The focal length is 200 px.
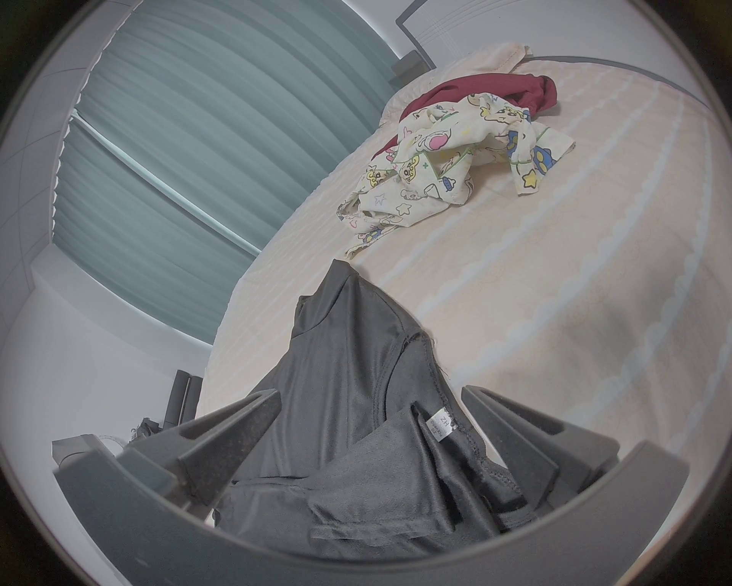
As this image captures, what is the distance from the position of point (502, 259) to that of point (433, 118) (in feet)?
0.855

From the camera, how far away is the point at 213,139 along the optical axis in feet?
2.989

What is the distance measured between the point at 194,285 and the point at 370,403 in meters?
2.163

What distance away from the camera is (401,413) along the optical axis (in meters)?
0.157

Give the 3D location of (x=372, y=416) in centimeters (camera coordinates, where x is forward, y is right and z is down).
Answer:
(17.6, 0.7, 12.1)

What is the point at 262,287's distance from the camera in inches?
28.42

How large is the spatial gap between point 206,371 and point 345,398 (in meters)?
1.121

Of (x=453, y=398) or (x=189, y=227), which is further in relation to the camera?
(x=189, y=227)

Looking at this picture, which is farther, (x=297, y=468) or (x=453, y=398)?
(x=297, y=468)

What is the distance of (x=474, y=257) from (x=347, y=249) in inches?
8.66

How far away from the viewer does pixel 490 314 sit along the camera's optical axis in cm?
15.6

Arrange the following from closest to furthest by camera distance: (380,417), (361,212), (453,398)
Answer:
(453,398) < (380,417) < (361,212)

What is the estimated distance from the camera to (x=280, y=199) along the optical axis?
1.332 metres

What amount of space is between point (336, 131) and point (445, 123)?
1.324 meters

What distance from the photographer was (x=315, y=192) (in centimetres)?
99.6

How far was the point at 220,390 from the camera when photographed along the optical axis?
54.1 centimetres

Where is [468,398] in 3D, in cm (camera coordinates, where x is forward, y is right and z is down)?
(8.6, 5.2, 5.3)

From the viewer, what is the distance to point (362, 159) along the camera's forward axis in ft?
2.324

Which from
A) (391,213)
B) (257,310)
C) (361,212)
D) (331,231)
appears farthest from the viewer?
(257,310)

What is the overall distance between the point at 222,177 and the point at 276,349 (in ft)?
4.764

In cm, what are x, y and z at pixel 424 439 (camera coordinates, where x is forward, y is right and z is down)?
(13.5, 4.8, 11.9)

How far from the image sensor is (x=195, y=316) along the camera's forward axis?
1762 millimetres

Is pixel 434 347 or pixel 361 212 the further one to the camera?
pixel 361 212
